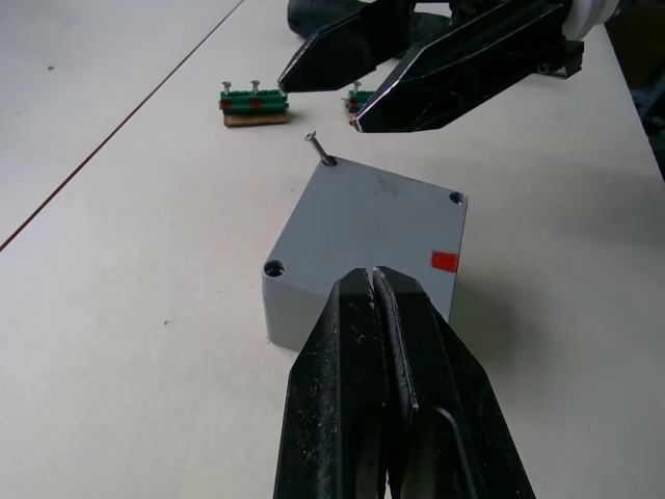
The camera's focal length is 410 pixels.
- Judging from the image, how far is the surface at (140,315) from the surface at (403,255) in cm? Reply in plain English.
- Straight-line distance, the surface at (140,315) to the surface at (403,255): 13.0 centimetres.
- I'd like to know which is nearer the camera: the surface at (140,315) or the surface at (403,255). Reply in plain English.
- The nearer to the camera, of the surface at (140,315) and the surface at (403,255), is the surface at (403,255).
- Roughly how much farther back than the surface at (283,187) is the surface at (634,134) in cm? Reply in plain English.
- From the viewpoint, the surface at (634,134) is farther than the surface at (283,187) by approximately 7.1 centimetres.
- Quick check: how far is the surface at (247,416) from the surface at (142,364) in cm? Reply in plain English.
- The real-world distance between the surface at (247,416) and the surface at (142,364) is approximately 5.4 centimetres.
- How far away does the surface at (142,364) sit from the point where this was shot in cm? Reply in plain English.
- The distance from the camera to the surface at (142,364) is 18.3 centimetres.
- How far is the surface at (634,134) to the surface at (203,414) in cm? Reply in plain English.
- The surface at (634,134) and the surface at (203,414) are 37.7 centimetres apart.
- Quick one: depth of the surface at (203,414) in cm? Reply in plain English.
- The surface at (203,414) has a depth from the camera of 17.2 centimetres.
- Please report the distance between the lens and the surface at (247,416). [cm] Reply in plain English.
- Relative to the camera, the surface at (247,416) sits at a depth of 17.3 centimetres.
